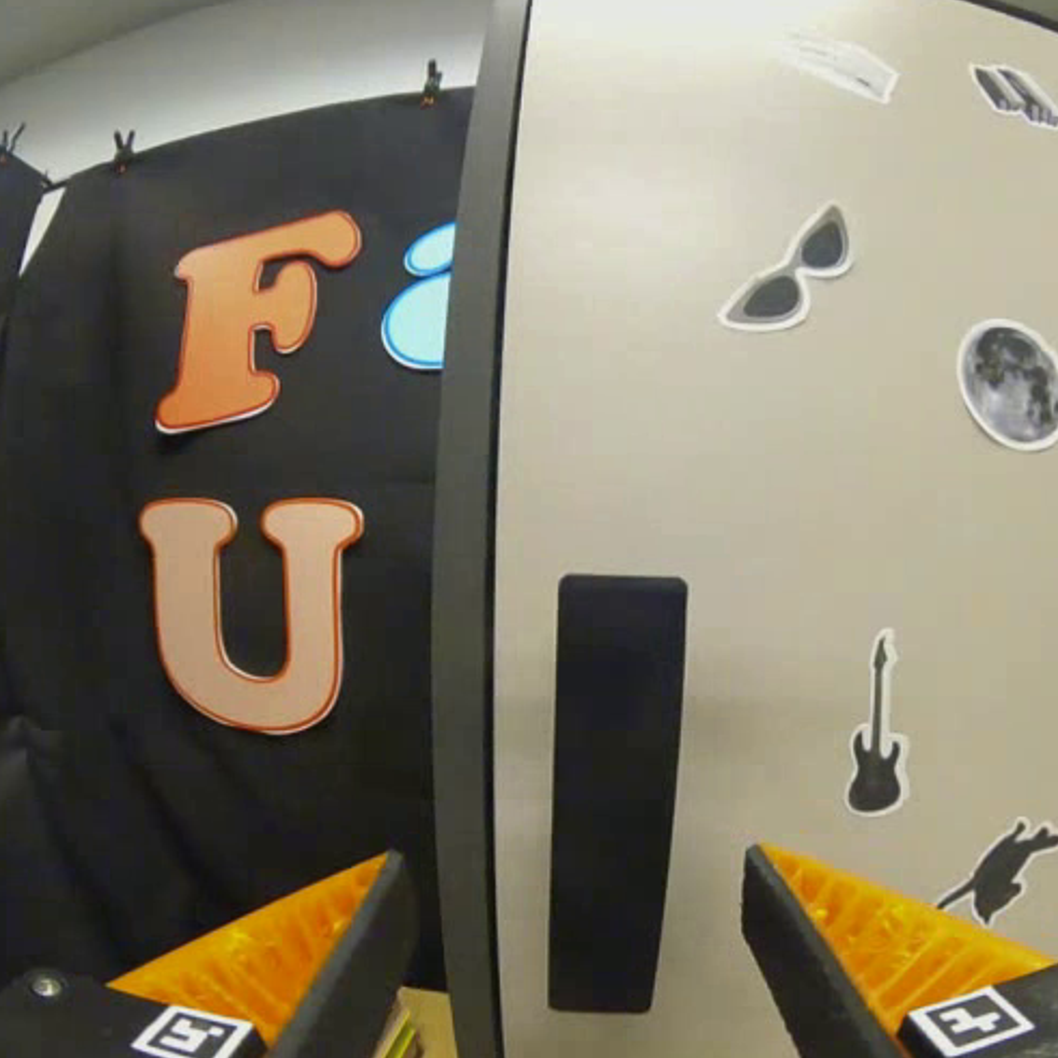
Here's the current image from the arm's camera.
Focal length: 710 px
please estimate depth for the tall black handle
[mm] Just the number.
170
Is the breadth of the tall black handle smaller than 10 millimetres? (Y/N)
N
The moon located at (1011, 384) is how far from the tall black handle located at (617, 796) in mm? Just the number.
180
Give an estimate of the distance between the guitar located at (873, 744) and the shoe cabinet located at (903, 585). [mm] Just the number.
53
